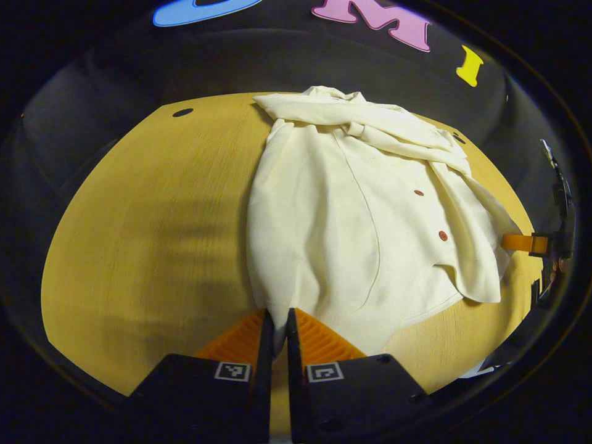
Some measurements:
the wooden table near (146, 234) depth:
17.8 centimetres
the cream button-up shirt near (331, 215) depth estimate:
18.7 centimetres
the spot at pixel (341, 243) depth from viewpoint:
17.2 centimetres
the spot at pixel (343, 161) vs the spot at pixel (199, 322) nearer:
The spot at pixel (199, 322)
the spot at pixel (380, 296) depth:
14.8 centimetres
